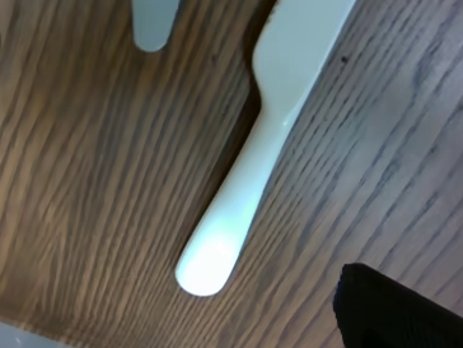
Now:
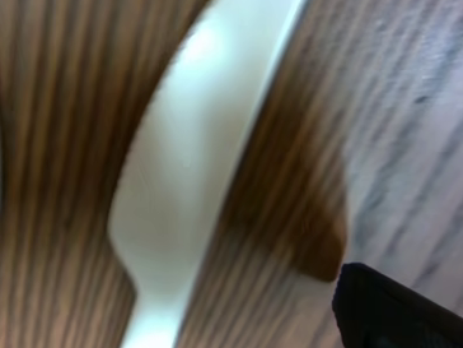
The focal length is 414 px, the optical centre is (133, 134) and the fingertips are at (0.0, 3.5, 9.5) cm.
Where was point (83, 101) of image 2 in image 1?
out of view
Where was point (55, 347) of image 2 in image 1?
[179, 165]
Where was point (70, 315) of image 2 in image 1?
[197, 138]
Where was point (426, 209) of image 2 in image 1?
out of view
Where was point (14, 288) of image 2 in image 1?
[159, 113]
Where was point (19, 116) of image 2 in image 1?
out of view
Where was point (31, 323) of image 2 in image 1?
[164, 144]
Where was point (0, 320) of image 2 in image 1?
[140, 142]
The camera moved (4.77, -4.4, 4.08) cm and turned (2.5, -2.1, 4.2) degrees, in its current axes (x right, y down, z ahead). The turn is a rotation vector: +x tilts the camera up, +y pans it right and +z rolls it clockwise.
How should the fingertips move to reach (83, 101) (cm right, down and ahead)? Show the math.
Same point in image 1: out of view, so can't triangulate
Depth: about 8.8 cm
Right of the camera = (x - centre x) * depth / focal length = (83 - 133) * 8.8 / 414 = -1.1 cm
Down from the camera = (y - centre y) * depth / focal length = (101 - 134) * 8.8 / 414 = -0.7 cm
Offset = (right, down, depth) - fingertips = (-1.1, -0.7, 8.8) - (0.0, 3.5, 9.5) = (-1.1, -4.2, -0.7) cm
Between the fingers? no
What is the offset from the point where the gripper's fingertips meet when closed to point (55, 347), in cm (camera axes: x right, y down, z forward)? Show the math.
Same point in image 1: (179, 165)
Lens distortion: small
With the camera's turn undone = (179, 165) rotated by (-2.5, 2.1, -4.2) degrees = (197, 179)
Disparity in y = 179 - 347 = -168 px
Pixels from centre = 179 - 134 = 45 px
Depth = (focal length * move down - pixels from centre * move ahead) / disparity = (414 * (-4.4) - 45 * 4.08) / (-168) = (-1821.6 - 183.6) / (-168) = -2005.2 / (-168) = 11.9 cm
Right of the camera = (x - centre x) * depth / focal length = (55 - 133) * 11.9 / 414 = -2.2 cm
Down from the camera = (y - centre y) * depth / focal length = (347 - 134) * 11.9 / 414 = 6.1 cm
Offset = (right, down, depth) - fingertips = (-2.2, 6.1, 11.9) - (0.0, 3.5, 9.5) = (-2.2, 2.6, 2.4) cm
Between the fingers? no
